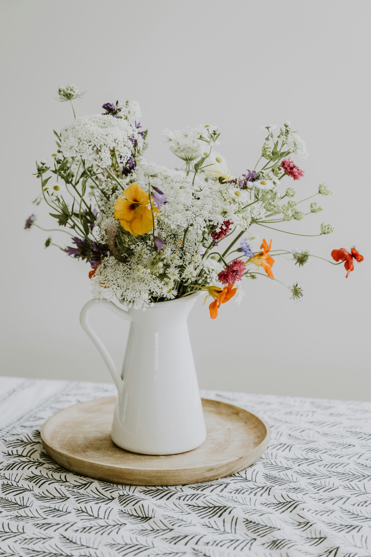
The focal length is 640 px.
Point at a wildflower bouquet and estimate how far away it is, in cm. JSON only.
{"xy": [169, 207], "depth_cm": 83.3}
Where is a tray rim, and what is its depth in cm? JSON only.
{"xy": [155, 457], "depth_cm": 90.1}
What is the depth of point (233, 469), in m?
0.875
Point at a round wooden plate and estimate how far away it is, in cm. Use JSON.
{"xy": [124, 467], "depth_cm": 85.1}
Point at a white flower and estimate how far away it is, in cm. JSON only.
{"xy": [99, 138], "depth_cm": 81.5}
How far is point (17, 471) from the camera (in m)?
0.880
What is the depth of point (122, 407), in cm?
92.6
